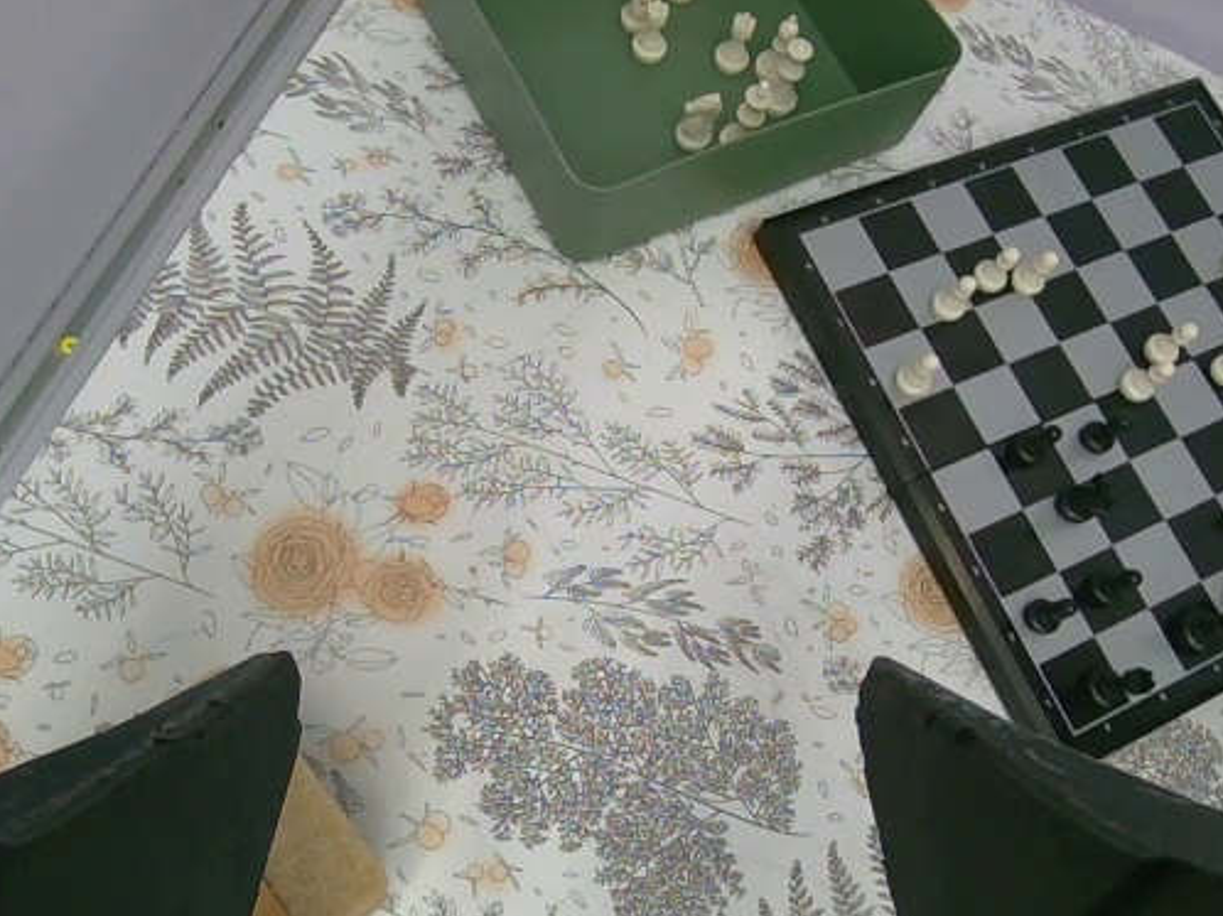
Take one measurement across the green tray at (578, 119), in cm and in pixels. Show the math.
Actual size ≈ 21.2 cm
Edge pixels: (477, 106), (924, 106)
Size in pixels = 924 - 477 = 447 px
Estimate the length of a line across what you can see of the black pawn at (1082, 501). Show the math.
Actual size ≈ 2.8 cm
Edge pixels: (1059, 513), (1112, 487)
Size in pixels = √((1112 - 1059)² + (513 - 487)²) = 59 px
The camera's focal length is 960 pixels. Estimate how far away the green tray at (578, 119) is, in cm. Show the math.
Distance from the camera = focal length × actual size / size in pixels = 960 × 21.2 / 447 = 45.5 cm
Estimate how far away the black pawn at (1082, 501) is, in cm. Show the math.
Distance from the camera = focal length × actual size / size in pixels = 960 × 2.8 / 59 = 45.6 cm
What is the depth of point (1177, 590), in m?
0.430
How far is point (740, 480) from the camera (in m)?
0.433
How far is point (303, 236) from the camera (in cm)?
43.7
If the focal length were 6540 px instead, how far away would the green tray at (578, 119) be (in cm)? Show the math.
Distance from the camera = focal length × actual size / size in pixels = 6540 × 21.2 / 447 = 310.2 cm
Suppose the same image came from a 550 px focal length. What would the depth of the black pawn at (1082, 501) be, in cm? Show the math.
Distance from the camera = focal length × actual size / size in pixels = 550 × 2.8 / 59 = 26.1 cm
